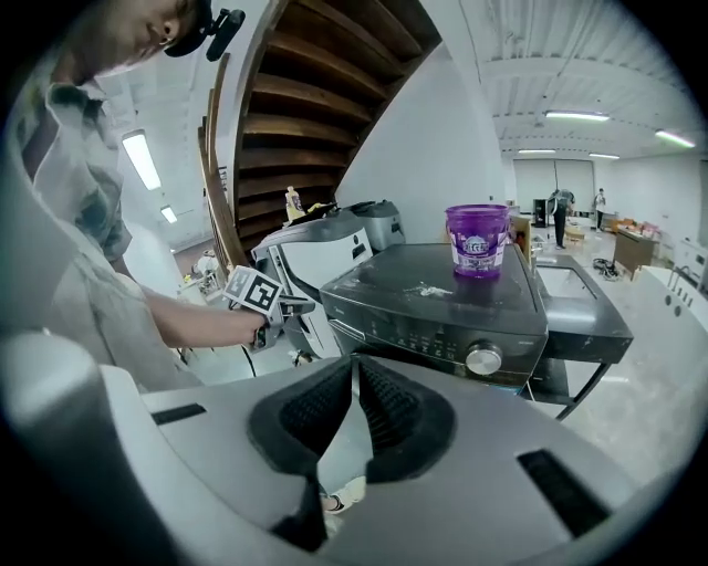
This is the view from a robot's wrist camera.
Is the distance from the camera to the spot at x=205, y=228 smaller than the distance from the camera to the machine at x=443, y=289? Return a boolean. False
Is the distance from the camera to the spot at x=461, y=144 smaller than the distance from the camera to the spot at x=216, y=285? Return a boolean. True
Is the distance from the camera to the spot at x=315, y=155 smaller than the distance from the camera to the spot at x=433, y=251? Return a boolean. False
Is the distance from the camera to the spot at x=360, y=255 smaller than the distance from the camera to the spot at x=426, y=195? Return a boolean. True
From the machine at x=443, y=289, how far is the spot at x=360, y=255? 0.61 meters
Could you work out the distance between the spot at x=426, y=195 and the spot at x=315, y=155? 1.20 meters
